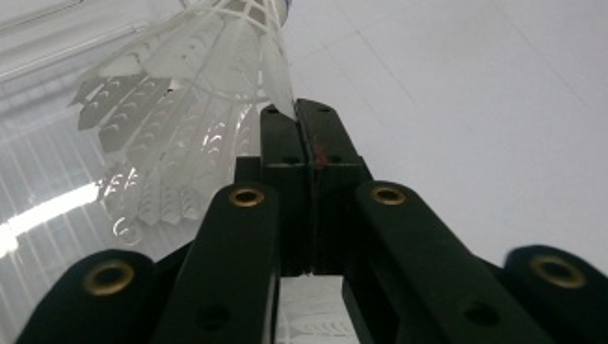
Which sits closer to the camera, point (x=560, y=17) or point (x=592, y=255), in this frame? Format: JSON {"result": "point (x=592, y=255)"}
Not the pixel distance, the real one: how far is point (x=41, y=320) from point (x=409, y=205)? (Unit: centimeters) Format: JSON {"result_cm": 6.3}
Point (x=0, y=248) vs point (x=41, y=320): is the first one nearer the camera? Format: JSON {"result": false}
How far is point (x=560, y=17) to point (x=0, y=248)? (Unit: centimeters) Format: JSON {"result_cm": 43.1}
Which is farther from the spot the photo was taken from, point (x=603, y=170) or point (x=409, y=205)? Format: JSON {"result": "point (x=603, y=170)"}
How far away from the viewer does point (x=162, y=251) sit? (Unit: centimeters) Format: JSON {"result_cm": 21.9}
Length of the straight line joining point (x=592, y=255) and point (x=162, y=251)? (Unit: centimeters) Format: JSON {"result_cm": 26.9}
